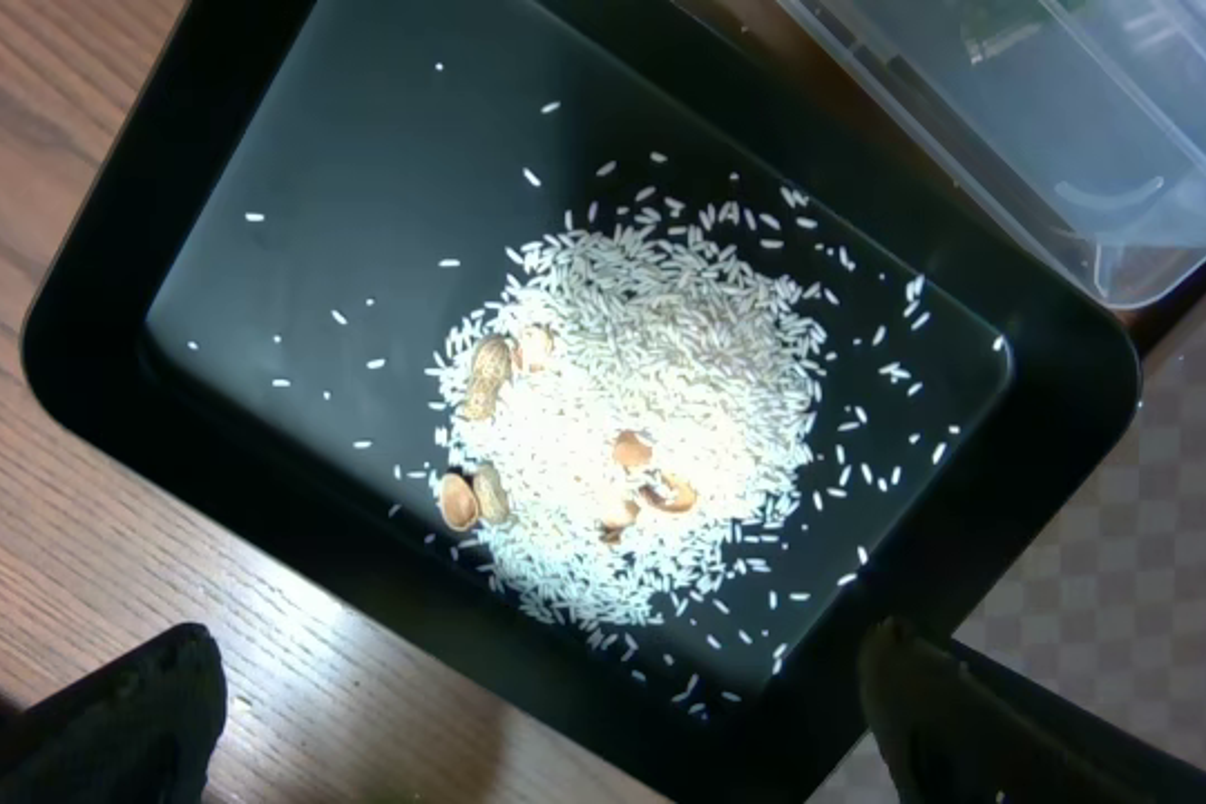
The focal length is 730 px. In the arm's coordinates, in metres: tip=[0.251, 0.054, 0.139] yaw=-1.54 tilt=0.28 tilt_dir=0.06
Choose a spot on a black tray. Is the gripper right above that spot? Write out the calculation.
Black tray: pixel (385, 148)
Spot straight below the gripper: (538, 430)
Offset right in the picture ≈ -0.049 m
Offset up in the picture ≈ 0.090 m
Picture right, in the arm's axes = (cos(yaw), sin(yaw)) = (cos(-1.54), sin(-1.54)) = (0.031, -1.000)
Picture up, in the arm's axes = (-sin(yaw), cos(yaw)) = (1.000, 0.031)
Move = offset right × picture right + offset up × picture up = -0.049 × (0.031, -1.000) + 0.090 × (1.000, 0.031) = (0.088, 0.052) m
Target = tip + move = (0.251, 0.054) + (0.088, 0.052) = (0.339, 0.106) m
Length of the move = √(0.088² + 0.052²) = 0.102 m
Lined up (within 0.02 m)? 0.102 ≥ 0.02, so no
